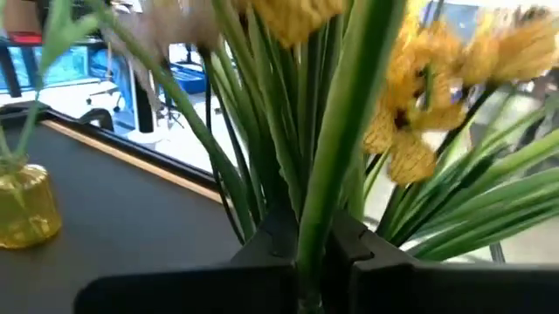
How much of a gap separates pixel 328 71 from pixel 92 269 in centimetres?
33.8

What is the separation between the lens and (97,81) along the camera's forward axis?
2675 millimetres

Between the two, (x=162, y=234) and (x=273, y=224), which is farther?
(x=162, y=234)

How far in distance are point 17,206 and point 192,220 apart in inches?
7.25

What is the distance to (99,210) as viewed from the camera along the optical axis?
0.381 metres

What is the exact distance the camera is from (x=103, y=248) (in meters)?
0.327

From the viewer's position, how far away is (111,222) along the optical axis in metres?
0.363

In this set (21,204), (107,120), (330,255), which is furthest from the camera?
(107,120)

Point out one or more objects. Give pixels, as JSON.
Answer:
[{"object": "yellow flower", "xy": [410, 131]}]

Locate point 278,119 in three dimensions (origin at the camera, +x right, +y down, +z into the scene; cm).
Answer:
(-0.2, -1.3, 9.6)

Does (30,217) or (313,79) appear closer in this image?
(313,79)

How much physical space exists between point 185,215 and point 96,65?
282.9 centimetres

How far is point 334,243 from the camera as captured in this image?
0.232 feet

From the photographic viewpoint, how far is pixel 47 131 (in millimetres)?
555

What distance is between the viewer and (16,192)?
11.04 inches

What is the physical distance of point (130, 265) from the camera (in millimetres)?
311

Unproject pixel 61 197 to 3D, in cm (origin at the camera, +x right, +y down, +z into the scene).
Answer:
(-31.4, 5.7, 39.2)

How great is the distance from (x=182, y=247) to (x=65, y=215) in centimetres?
16.4
